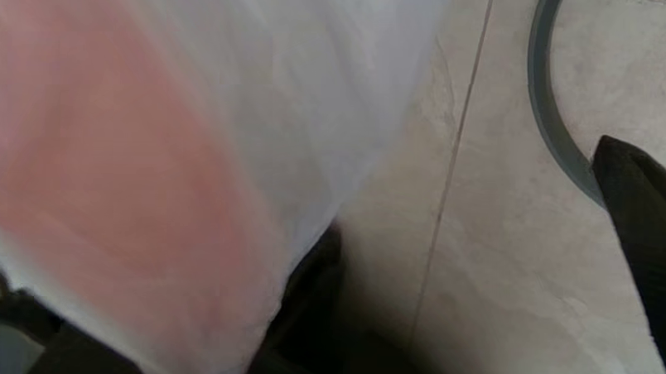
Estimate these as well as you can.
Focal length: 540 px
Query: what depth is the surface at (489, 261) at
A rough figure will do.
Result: Looks like 0.46 m.
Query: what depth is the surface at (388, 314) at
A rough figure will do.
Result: Looks like 0.55 m.
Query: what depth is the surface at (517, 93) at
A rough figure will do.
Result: Looks like 0.38 m.
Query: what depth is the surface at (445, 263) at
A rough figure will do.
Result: Looks like 0.48 m.
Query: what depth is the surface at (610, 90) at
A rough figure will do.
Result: Looks like 0.34 m.
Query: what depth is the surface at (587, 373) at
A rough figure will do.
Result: Looks like 0.47 m.
